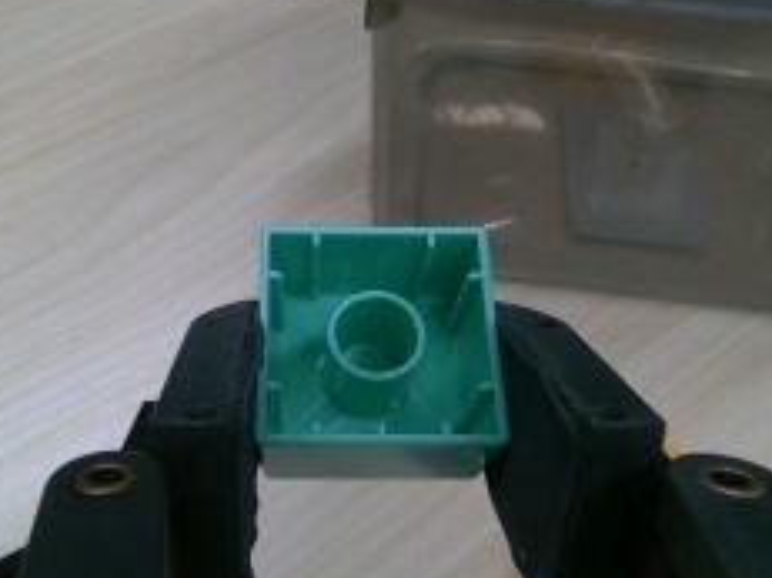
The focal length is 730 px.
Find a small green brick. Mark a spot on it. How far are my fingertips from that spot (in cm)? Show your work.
Where the fingertips would meet: at (372, 376), depth ≈ 11.4 cm
Small green brick: at (382, 379), depth ≈ 9.4 cm
Ahead = object depth − fingertip depth = 9.4 − 11.4 = -2.0 cm
Right of the fingertips ≈ 0.0 cm
Down from the fingertips ≈ -0.1 cm
Total distance = √(ahead² + right² + down²) = √((-2.0)² + 0.0² + (-0.1)²) = 2.0 cm
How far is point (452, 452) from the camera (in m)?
0.092
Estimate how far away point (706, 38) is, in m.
0.142
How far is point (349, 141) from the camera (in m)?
0.295
